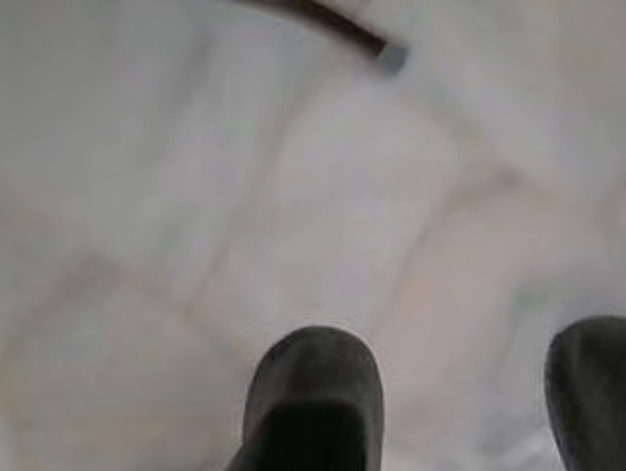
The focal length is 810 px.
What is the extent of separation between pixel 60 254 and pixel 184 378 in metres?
0.158

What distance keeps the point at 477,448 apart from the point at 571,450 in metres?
0.573

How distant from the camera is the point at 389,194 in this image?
69.1 cm

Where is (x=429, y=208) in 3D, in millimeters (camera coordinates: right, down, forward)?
(99, -22, 685)

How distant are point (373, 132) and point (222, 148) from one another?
13.3cm

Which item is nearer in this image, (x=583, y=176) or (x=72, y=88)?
(x=583, y=176)

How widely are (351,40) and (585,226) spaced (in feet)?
0.815

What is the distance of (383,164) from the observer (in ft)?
2.291

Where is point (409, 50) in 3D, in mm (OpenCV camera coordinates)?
(86, -161, 727)

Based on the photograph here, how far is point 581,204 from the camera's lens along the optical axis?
0.672 metres

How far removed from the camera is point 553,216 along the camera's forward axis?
2.204 ft

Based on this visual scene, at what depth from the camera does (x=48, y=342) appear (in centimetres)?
69.0

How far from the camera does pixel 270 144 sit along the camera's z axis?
71.5cm

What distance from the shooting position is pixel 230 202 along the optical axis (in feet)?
2.316

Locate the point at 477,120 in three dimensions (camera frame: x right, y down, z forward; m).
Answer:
(0.143, -0.098, 0.702)

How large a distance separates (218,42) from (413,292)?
0.291 metres

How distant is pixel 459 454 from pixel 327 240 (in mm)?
209

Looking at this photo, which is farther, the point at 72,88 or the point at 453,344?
the point at 72,88

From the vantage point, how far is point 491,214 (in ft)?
2.224

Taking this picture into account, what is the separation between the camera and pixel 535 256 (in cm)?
66.5
